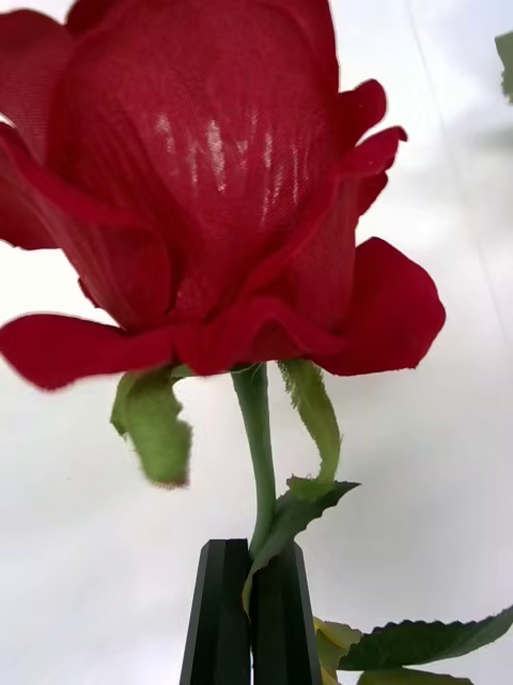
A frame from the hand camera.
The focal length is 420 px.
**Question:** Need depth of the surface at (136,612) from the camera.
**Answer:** 0.208 metres.

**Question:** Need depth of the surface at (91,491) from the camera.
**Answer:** 0.203 metres.

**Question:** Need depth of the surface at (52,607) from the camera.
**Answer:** 0.204 metres.

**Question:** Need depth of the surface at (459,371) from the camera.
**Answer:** 0.218 metres.

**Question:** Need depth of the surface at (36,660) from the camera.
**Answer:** 0.205 metres.

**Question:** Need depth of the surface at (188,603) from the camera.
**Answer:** 0.211 metres.

